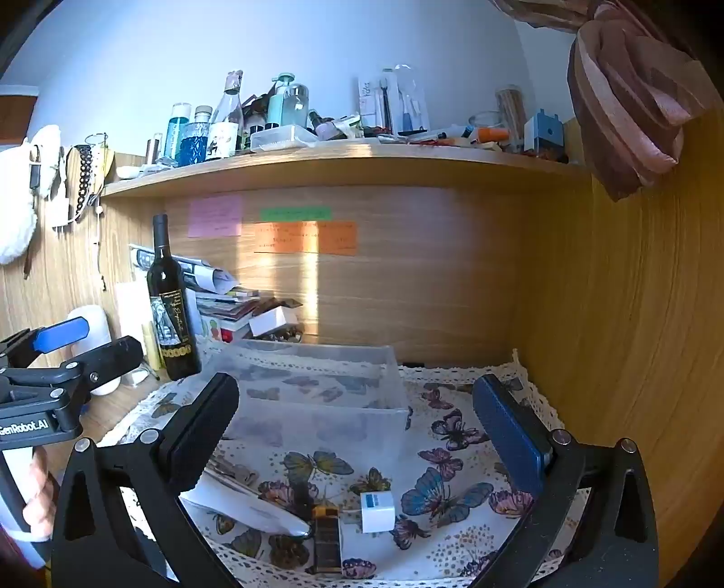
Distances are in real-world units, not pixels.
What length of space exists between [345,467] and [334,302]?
1.074ft

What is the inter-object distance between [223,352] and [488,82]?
74.9 cm

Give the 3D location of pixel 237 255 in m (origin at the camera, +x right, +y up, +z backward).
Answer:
(-0.247, 0.093, -0.542)

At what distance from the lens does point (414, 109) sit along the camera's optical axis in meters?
0.393

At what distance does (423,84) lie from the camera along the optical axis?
41.6cm

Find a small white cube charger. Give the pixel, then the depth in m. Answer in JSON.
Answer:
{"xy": [377, 511], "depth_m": 0.183}

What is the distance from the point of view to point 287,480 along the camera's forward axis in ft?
0.813

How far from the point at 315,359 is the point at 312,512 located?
0.838ft

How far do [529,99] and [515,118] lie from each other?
15.5 centimetres

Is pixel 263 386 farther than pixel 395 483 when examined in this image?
Yes

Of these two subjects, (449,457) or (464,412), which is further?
(464,412)

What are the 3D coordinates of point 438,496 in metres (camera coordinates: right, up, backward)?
(0.085, -0.203, -0.226)

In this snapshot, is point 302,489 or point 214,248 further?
point 214,248

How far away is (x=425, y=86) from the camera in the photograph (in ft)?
1.368

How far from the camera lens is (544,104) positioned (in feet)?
1.121

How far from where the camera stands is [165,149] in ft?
1.258

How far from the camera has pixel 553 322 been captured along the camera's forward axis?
0.327 metres

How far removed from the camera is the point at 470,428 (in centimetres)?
32.6

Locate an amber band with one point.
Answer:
[326,512]
